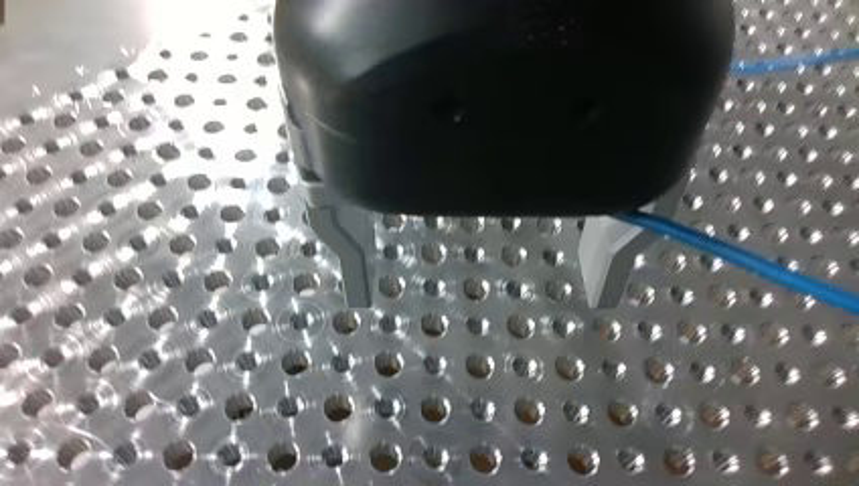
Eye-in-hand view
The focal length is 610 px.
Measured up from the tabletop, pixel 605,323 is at zero centimetres.
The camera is eighteen centimetres above the tabletop.
